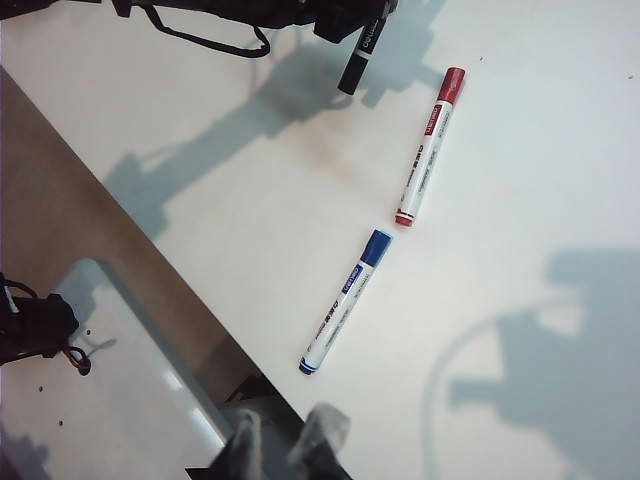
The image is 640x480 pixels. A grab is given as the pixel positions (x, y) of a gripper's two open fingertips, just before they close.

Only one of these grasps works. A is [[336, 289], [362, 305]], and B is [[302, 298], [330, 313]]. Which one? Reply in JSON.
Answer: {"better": "A", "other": "finger_hits_object"}

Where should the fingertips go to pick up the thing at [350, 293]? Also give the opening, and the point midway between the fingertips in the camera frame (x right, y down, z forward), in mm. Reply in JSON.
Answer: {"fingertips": [[329, 292], [362, 314]], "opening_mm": 37, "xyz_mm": [18, 59, 413]}

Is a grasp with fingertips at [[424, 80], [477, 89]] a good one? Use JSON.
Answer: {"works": false, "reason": "off_balance"}

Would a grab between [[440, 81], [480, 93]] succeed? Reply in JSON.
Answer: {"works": false, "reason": "off_balance"}

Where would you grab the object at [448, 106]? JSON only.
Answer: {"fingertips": [[410, 144], [450, 153]]}

